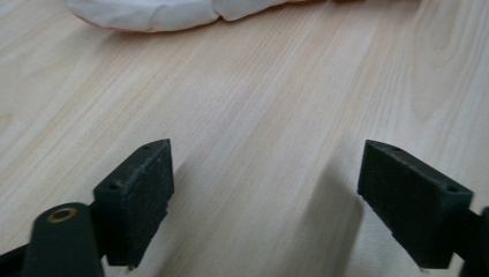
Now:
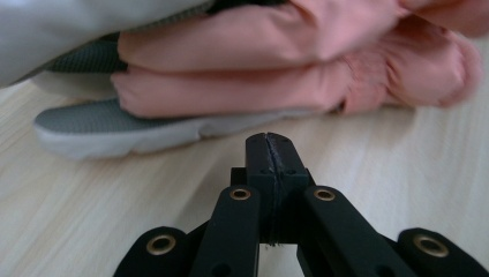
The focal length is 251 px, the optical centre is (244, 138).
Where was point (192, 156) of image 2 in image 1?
[206, 39]
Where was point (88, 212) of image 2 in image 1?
[112, 83]
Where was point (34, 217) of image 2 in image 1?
[64, 86]
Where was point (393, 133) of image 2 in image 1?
[402, 20]
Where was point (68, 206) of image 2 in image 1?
[94, 77]
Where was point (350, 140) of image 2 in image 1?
[358, 26]
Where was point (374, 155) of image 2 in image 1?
[382, 38]
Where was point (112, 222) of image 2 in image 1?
[134, 90]
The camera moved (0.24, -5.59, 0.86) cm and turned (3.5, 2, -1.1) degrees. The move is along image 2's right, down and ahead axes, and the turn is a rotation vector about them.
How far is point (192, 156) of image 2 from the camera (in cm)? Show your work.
Match in image 1: (206, 39)
Lens distortion: small
Without the rotation = (206, 39) rotated by (-3.5, -2, 1.1) degrees = (200, 55)
Shift in y = 55 − 156 = -101 px
Pixels from centre = 55 − 138 = -83 px
Depth = (focal length × move down − pixels from centre × move ahead) ÷ shift = (251 × (-5.59) − (-83) × 0.86) ÷ (-101) = (-1403.09 − (-71.38)) ÷ (-101) = -1331.71 ÷ (-101) = 13.2 cm
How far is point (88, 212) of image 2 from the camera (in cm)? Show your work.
Match in image 1: (112, 83)
Lens distortion: small
Without the rotation = (112, 83) rotated by (-3.5, -2, 1.1) degrees = (103, 95)
Shift in y = 95 − 212 = -117 px
Pixels from centre = 95 − 138 = -43 px
Depth = (focal length × move down − pixels from centre × move ahead) ÷ shift = (251 × (-5.59) − (-43) × 0.86) ÷ (-117) = (-1403.09 − (-36.98)) ÷ (-117) = -1366.11 ÷ (-117) = 11.7 cm
